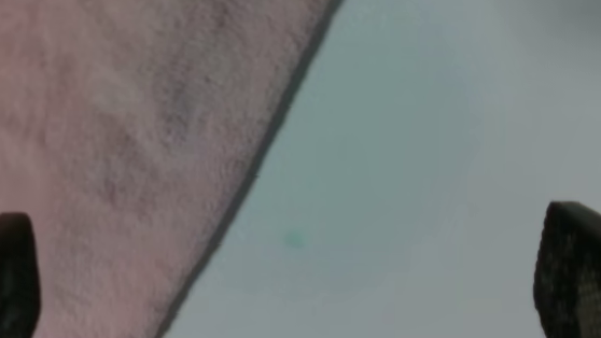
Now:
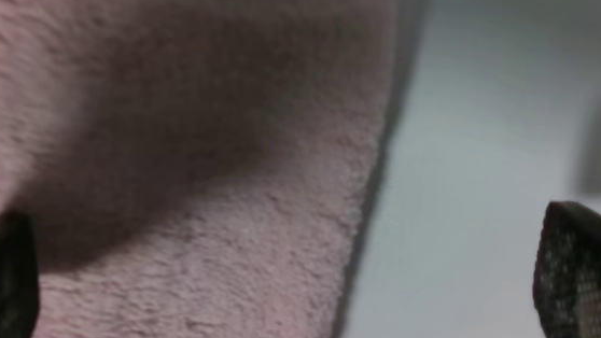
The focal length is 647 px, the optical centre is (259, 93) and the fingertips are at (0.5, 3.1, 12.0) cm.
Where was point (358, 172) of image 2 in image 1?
[311, 13]
